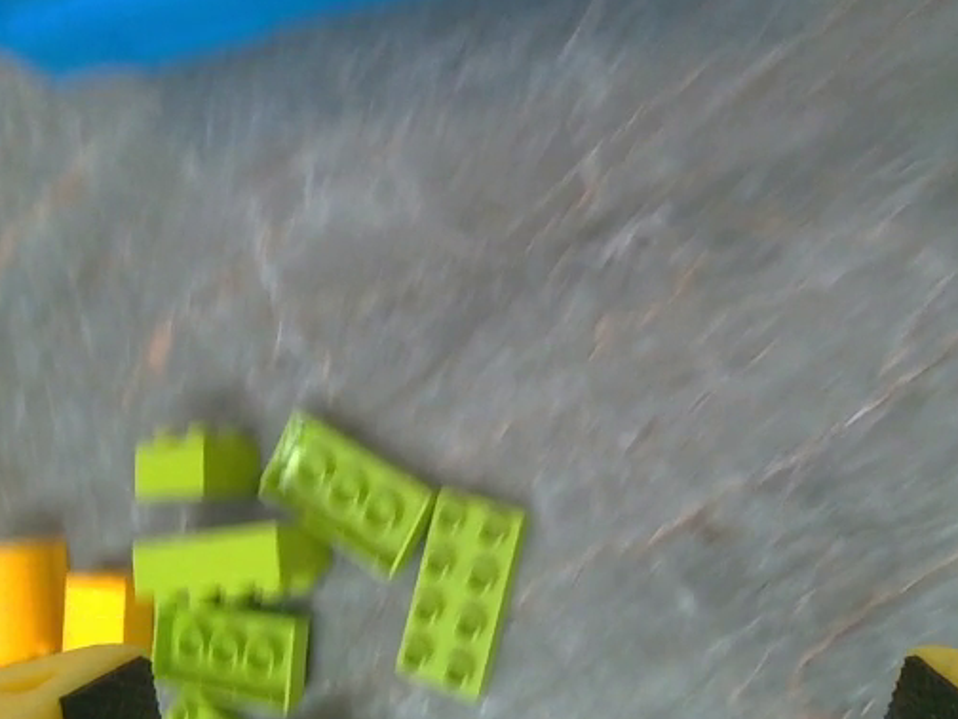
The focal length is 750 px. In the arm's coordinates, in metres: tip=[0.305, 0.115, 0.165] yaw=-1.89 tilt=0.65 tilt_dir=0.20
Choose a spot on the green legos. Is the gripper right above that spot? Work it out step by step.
Green legos: at (360, 491)
Going straight down, the gripper lands at: (691, 555)
Offset right in the image ≈ -0.113 m
Offset up in the image ≈ 0.020 m
Image right, in the arm's axes = (cos(yaw), sin(yaw)) = (cos(-1.89), sin(-1.89)) = (-0.314, -0.949)
Image up, in the arm's axes = (-sin(yaw), cos(yaw)) = (0.949, -0.314)
Move = offset right × image right + offset up × image up = -0.113 × (-0.314, -0.949) + 0.020 × (0.949, -0.314) = (0.054, 0.101) m
New position = tip + move = (0.305, 0.115) + (0.054, 0.101) = (0.359, 0.216) m
Distance to move = √(0.054² + 0.101²) = 0.115 m
Lined up (within 0.02 m)? 0.115 ≥ 0.02, so no
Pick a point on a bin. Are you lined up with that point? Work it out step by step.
Bin: at (189, 16)
Going straight down, the gripper lands at: (691, 555)
Offset right in the image ≈ -0.174 m
Offset up in the image ≈ 0.197 m
Image right, in the arm's axes = (cos(yaw), sin(yaw)) = (cos(-1.89), sin(-1.89)) = (-0.314, -0.949)
Image up, in the arm's axes = (-sin(yaw), cos(yaw)) = (0.949, -0.314)
Move = offset right × image right + offset up × image up = -0.174 × (-0.314, -0.949) + 0.197 × (0.949, -0.314) = (0.242, 0.103) m
New position = tip + move = (0.305, 0.115) + (0.242, 0.103) = (0.547, 0.218) m
Distance to move = √(0.242² + 0.103²) = 0.263 m
Lined up (within 0.02 m)? 0.263 ≥ 0.02, so no
